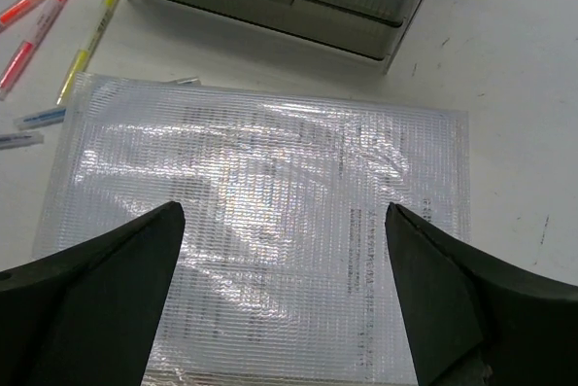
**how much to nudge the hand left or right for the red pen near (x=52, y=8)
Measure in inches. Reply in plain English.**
Roughly 8.6 inches to the left for the red pen near (x=52, y=8).

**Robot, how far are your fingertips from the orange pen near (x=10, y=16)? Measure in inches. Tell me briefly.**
About 13.9 inches straight-line.

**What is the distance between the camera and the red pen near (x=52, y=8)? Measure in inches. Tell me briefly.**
Close to 13.4 inches.

